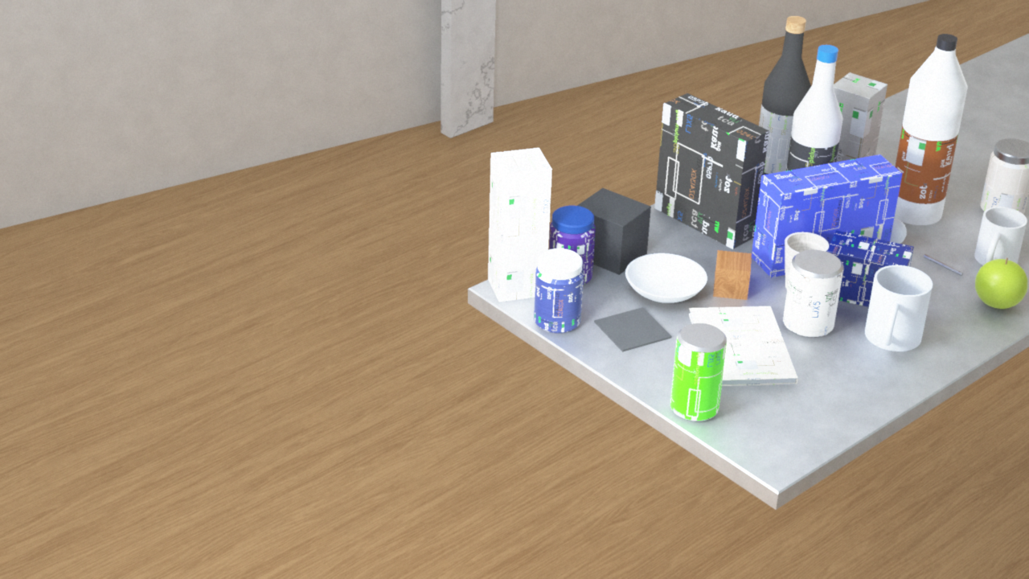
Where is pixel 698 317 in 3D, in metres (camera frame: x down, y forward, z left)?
(0.041, 2.399, -0.271)

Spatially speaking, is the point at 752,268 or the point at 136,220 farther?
the point at 136,220

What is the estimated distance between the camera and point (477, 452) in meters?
3.555

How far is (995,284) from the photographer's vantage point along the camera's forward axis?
2.419 meters

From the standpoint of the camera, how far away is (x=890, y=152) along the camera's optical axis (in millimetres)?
2862

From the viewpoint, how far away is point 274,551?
3.277m

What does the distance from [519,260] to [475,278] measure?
173.0 cm

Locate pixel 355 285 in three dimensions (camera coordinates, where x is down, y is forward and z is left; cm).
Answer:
(-1.1, 409.1, 39.7)

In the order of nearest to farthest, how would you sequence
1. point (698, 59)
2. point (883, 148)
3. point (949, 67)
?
point (949, 67), point (883, 148), point (698, 59)

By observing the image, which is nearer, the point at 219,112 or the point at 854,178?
the point at 854,178

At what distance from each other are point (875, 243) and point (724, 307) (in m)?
0.251

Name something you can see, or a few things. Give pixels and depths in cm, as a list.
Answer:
- bottle (930, 134): 256.7 cm
- jar (1007, 176): 263.1 cm

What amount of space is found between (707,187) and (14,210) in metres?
2.334

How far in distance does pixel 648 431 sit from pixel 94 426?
1220mm

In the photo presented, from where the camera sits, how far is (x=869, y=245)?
8.020 feet

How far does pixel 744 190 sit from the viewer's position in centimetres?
252.9

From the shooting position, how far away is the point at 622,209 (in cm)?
250.0

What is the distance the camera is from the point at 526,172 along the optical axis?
7.628ft
